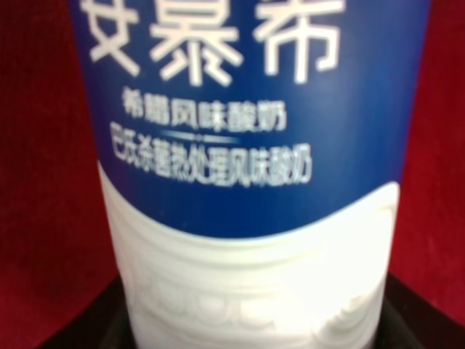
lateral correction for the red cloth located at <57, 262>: Left by 7.1 cm.
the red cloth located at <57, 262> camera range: 17.0 cm.
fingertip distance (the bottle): 7.4 cm.
